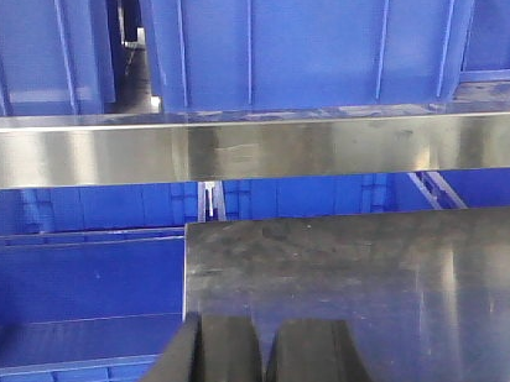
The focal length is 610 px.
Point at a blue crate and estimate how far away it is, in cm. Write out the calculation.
Location: (255, 32)
Edges: (146, 33), (466, 33)
Span in the image = 466 - 146 = 320 px
Physical span ≈ 31.8 cm
Distance = focal length · physical span / span in the image = 610 · 31.8 / 320 = 60.6 cm
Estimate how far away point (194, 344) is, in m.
0.105
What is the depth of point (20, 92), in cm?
59.7
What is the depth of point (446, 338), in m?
0.455
